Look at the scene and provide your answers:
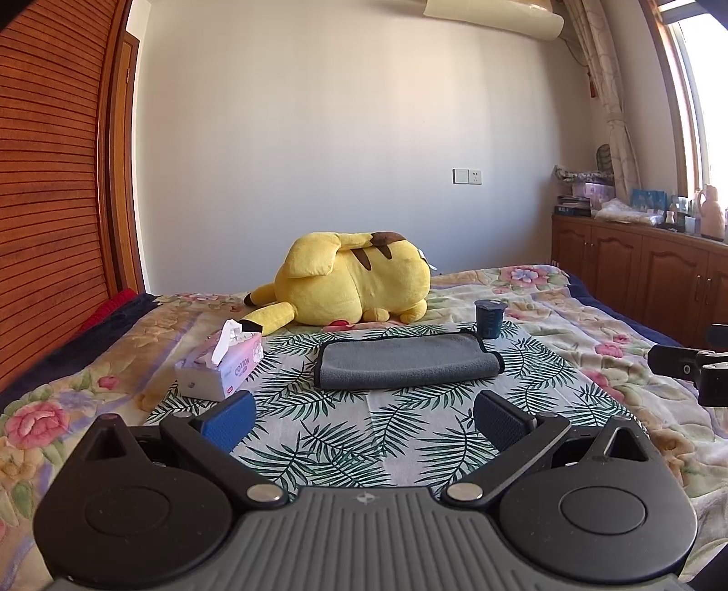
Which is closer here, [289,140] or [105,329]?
[105,329]

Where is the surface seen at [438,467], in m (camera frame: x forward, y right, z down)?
(0.324, 0.074, 0.160)

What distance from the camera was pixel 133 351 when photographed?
59.1 cm

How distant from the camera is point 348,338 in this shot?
2.209 ft

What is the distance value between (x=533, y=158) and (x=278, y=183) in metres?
1.49

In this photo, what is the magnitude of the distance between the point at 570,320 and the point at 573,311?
0.07 m

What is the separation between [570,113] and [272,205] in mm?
1952

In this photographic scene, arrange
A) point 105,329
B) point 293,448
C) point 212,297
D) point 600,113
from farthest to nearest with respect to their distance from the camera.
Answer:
point 600,113
point 212,297
point 105,329
point 293,448

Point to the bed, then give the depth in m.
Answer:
[569,314], 0.803 m

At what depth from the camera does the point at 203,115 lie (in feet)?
4.84

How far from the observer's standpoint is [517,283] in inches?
41.74

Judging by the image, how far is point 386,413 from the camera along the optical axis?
1.406ft

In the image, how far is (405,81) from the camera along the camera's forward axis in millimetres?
1526

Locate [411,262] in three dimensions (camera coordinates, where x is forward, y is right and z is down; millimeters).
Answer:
(810, 105, -126)

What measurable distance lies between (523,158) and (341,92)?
1.11 metres

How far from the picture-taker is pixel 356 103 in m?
1.55

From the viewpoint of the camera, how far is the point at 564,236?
1717mm

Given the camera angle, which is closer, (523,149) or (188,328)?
(188,328)
